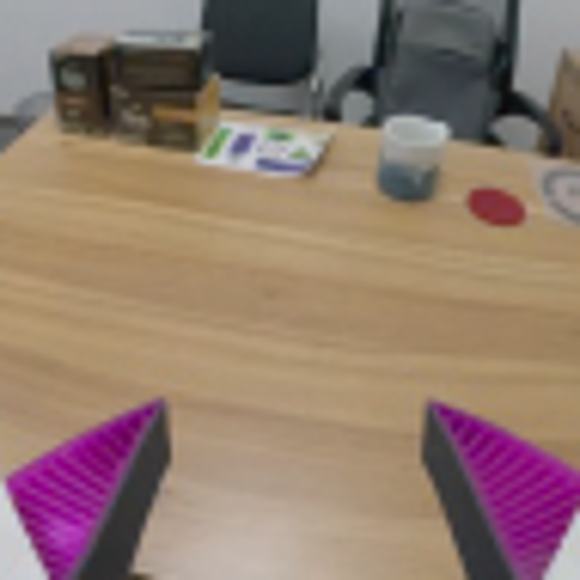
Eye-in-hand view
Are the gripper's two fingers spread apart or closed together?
The gripper's two fingers are spread apart.
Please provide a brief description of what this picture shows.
The picture shows a wooden table bearing dark boxes, a printed sheet or booklet, a white and blue-grey cup and a flat red round object, with chairs behind it and two magenta and dark grey gripper fingers in the foreground.
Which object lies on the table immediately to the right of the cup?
A flat, red, round object lies immediately to the right of the cup.
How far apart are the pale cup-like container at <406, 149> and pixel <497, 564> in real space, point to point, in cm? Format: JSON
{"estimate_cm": 63.6}
